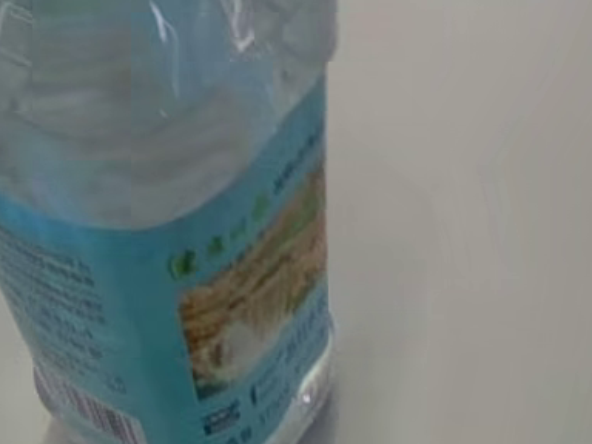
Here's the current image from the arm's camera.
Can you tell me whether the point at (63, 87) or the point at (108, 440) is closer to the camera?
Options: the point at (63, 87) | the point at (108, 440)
the point at (63, 87)
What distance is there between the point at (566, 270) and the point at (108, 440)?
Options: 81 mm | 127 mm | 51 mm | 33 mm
127 mm
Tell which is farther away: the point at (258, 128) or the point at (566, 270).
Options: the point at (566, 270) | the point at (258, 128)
the point at (566, 270)
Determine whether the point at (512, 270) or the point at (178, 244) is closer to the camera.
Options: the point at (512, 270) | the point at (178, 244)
the point at (178, 244)
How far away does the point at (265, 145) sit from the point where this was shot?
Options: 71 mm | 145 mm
145 mm
